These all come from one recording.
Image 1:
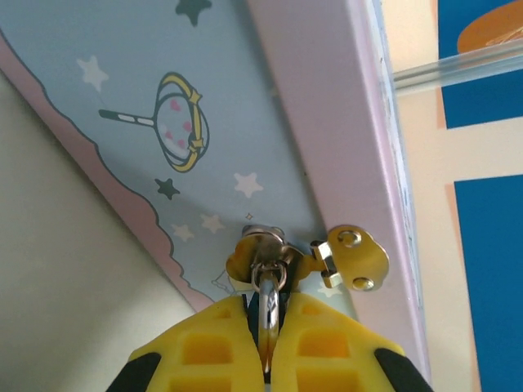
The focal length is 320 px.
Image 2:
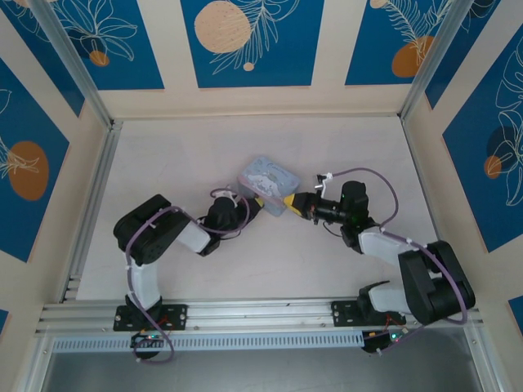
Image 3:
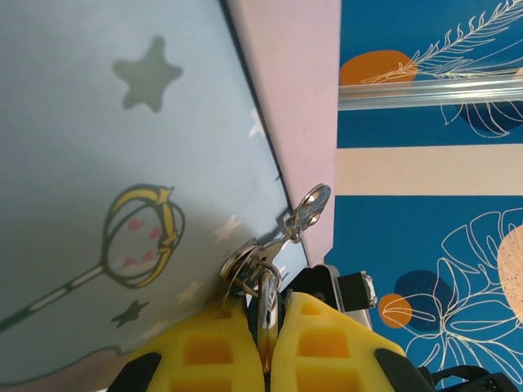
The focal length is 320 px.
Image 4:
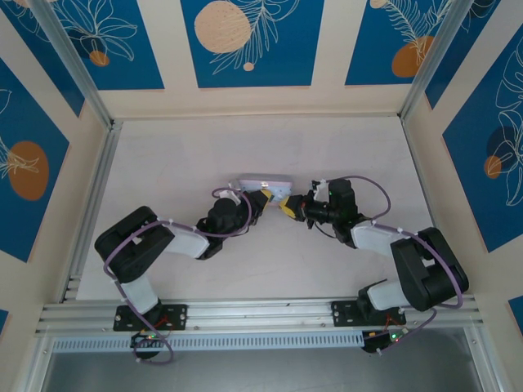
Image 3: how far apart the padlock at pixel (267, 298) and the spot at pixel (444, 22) approx. 25.5 inches
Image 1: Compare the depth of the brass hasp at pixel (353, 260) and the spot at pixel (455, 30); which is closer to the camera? the brass hasp at pixel (353, 260)
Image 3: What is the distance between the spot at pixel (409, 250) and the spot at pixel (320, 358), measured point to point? approx. 25.2 inches
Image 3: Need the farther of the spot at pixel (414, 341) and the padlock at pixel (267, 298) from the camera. the spot at pixel (414, 341)
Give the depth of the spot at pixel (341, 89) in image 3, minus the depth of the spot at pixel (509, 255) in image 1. 7.1 inches
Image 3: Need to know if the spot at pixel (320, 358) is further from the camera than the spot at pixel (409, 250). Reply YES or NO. NO
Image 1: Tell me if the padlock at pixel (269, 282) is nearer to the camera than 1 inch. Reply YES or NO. NO
